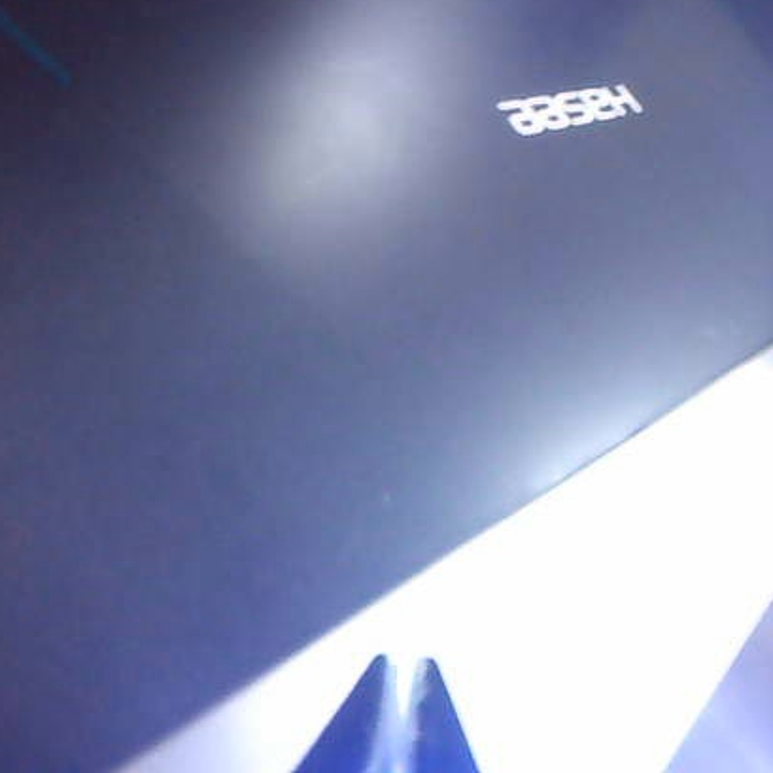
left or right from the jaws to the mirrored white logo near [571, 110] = right
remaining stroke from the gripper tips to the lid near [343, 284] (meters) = 0.059
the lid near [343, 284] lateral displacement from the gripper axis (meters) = left: 0.015
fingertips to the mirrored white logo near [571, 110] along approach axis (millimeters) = 140
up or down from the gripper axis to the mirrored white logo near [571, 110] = up
